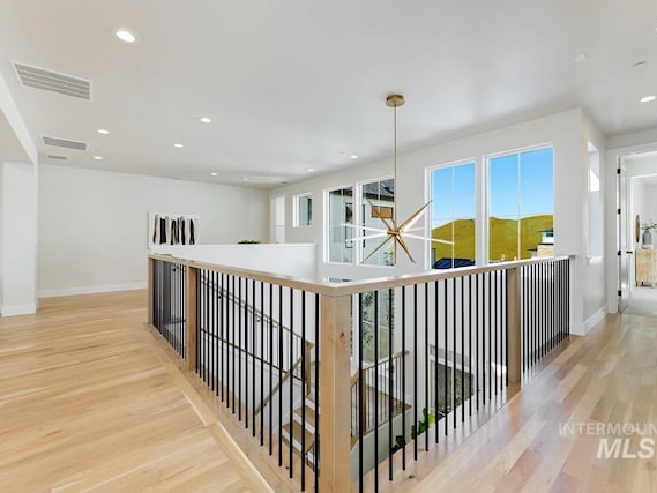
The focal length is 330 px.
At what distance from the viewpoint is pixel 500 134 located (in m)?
4.40

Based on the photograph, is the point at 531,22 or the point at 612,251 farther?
the point at 612,251

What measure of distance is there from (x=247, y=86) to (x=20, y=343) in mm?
3703

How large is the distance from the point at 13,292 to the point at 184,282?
3653mm

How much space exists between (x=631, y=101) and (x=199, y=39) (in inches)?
172

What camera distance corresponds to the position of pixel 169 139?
16.0ft

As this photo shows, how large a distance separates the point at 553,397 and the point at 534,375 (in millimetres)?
368

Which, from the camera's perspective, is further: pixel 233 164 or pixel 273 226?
pixel 273 226

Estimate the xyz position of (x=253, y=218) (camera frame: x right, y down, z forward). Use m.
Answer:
(-2.13, -0.79, 9.28)

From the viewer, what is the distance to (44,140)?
486cm

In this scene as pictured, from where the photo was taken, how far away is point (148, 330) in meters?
4.09

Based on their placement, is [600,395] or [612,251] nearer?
[600,395]

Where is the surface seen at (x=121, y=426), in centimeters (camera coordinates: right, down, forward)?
(-127, 111, 203)

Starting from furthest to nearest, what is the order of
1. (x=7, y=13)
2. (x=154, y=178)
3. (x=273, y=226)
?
1. (x=273, y=226)
2. (x=154, y=178)
3. (x=7, y=13)

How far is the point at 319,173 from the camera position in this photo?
7372 mm

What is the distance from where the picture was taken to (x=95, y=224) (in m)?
7.02

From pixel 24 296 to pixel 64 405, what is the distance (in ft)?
12.6

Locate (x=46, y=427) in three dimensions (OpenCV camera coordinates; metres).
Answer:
(-1.73, 1.11, 2.02)

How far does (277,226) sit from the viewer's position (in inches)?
367

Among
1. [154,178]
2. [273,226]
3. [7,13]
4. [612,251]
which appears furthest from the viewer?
[273,226]

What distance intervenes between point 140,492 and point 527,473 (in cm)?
180

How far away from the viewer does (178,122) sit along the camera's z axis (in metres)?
4.22

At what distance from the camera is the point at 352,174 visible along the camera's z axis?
6.81m
